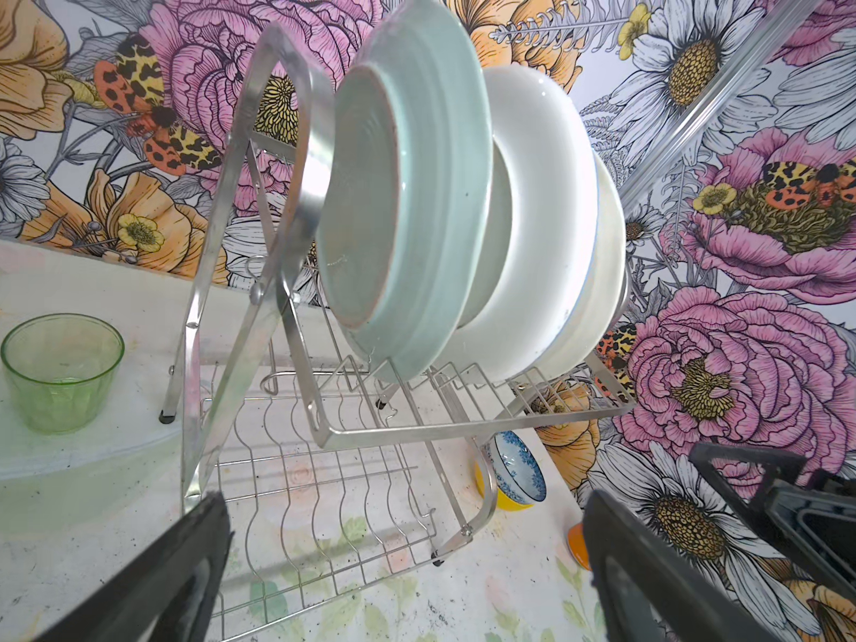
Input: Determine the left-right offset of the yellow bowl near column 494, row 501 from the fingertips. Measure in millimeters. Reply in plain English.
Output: Laterally, the yellow bowl near column 494, row 501 lies away from the gripper tips by 103mm right.
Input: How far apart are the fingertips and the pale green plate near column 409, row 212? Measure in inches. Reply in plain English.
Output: The separation between the fingertips and the pale green plate near column 409, row 212 measures 4.3in.
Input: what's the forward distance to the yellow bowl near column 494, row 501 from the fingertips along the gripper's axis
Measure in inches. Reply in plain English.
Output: The forward offset of the yellow bowl near column 494, row 501 from the gripper's fingertips along the gripper's axis is 8.6in.
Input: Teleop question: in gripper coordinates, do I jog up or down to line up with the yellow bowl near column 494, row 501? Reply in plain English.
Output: To aim directly at the yellow bowl near column 494, row 501, the end effector must shift, in its own frame, down.
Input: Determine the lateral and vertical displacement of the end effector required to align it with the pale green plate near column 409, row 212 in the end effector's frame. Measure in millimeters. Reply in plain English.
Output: The alignment correction needed for the pale green plate near column 409, row 212 in the gripper's own frame is 2mm right and 53mm up.
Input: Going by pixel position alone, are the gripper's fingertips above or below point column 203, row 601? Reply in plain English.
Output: The gripper's fingertips appear above point column 203, row 601 in the photo.
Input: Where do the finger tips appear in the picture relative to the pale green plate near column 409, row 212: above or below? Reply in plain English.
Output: In the picture, the finger tips are below the pale green plate near column 409, row 212.
